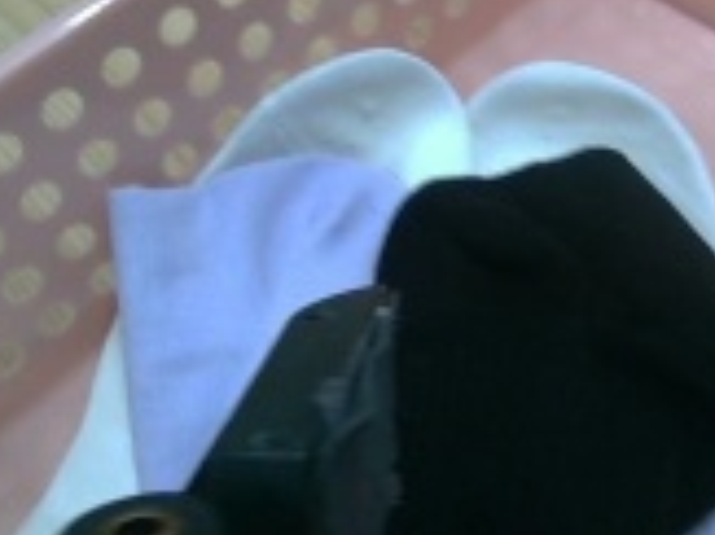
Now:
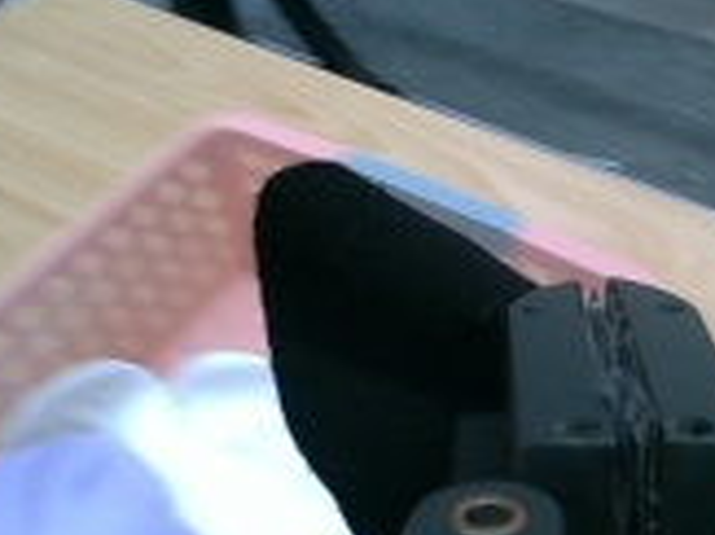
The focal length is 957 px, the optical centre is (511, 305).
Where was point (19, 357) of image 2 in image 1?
[264, 19]
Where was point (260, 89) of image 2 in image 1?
out of view
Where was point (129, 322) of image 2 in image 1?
out of view
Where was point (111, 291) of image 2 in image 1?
out of view
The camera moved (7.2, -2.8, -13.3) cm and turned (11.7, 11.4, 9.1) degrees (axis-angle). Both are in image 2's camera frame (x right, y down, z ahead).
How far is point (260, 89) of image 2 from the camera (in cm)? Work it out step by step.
Match in image 1: out of view, so can't triangulate
Estimated depth ~ 53.8 cm
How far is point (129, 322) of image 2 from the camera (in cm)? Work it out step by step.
Match in image 1: out of view, so can't triangulate
Estimated depth ~ 38.8 cm
